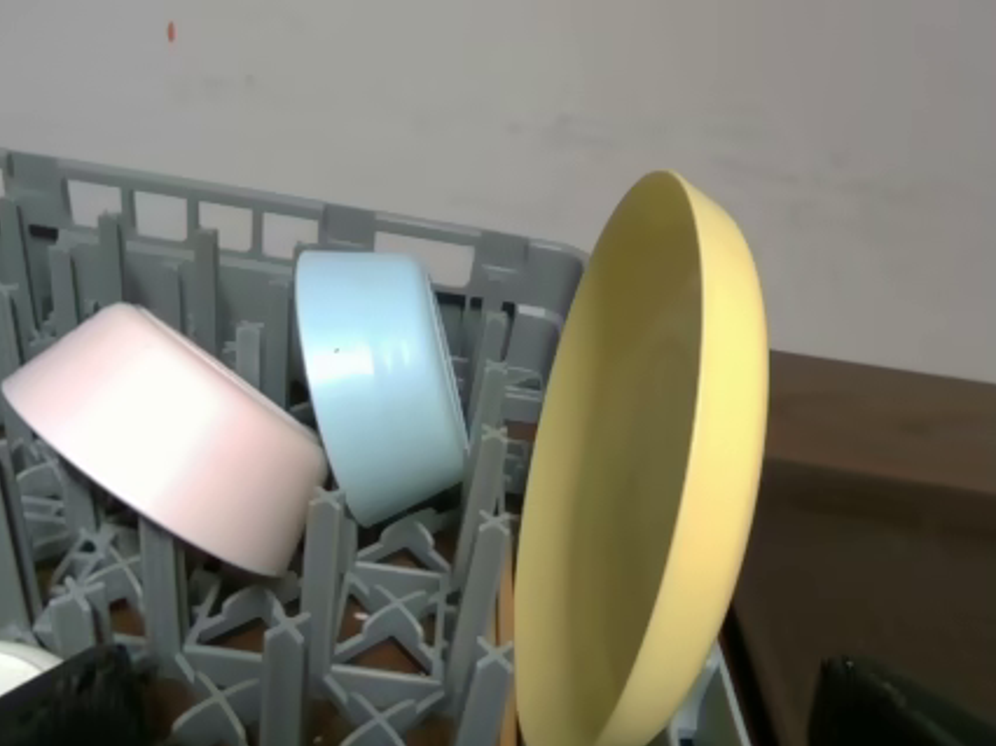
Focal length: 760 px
How far past the fingertips, in the pointing direction, is the cup @ column 377, row 358?
A: 9 centimetres B: 2 centimetres C: 5 centimetres D: 18 centimetres
-> D
Which way, and how far, should the hand shift sideways to be centered on the cup @ column 377, row 358?
A: right: 3 centimetres B: left: 3 centimetres
-> B
Are you pointing at the pink bowl @ column 153, row 419 closely enough that the miss is under 5 centimetres?
A: No B: Yes
-> A
Along the approach vector, what's the offset from the TCP to the pink bowl @ column 153, row 419?
A: 7 centimetres B: 4 centimetres C: 27 centimetres D: 14 centimetres
-> D
